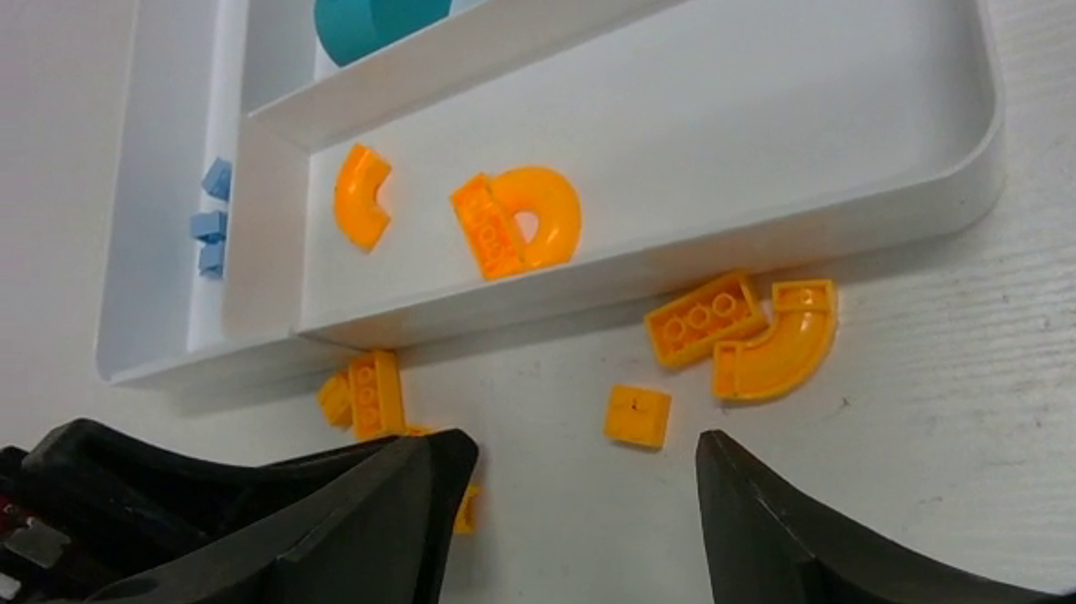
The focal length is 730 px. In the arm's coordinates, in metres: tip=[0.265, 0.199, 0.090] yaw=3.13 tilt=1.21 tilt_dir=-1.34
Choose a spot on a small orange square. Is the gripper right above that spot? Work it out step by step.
Small orange square: pixel (636, 415)
Spot straight below the gripper: (698, 476)
Error right in the picture: about -0.014 m
Error up in the picture: about 0.019 m
Picture right, in the arm's axes = (cos(yaw), sin(yaw)) = (cos(3.13), sin(3.13)) = (-1.000, 0.012)
Picture up, in the arm's axes = (-sin(yaw), cos(yaw)) = (-0.012, -1.000)
Move = error right * picture right + error up * picture up = -0.014 * (-1.000, 0.012) + 0.019 * (-0.012, -1.000) = (0.014, -0.019) m
Goal = tip + move = (0.265, 0.199) + (0.014, -0.019) = (0.279, 0.180) m
Distance to move = sqrt(0.014^2 + (-0.019)^2) = 0.024 m
Lined up (within 0.02 m)? 0.024 >= 0.02, so no
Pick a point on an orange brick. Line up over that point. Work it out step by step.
Orange brick: pixel (704, 320)
Spot straight below the gripper: (698, 476)
Error right in the picture: about 0.006 m
Error up in the picture: about 0.044 m
Picture right, in the arm's axes = (cos(yaw), sin(yaw)) = (cos(3.13), sin(3.13)) = (-1.000, 0.012)
Picture up, in the arm's axes = (-sin(yaw), cos(yaw)) = (-0.012, -1.000)
Move = error right * picture right + error up * picture up = 0.006 * (-1.000, 0.012) + 0.044 * (-0.012, -1.000) = (-0.007, -0.044) m
Goal = tip + move = (0.265, 0.199) + (-0.007, -0.044) = (0.258, 0.155) m
Distance to move = sqrt((-0.007)^2 + (-0.044)^2) = 0.045 m
Lined up to begin with (within 0.02 m)? 0.045 >= 0.02, so no
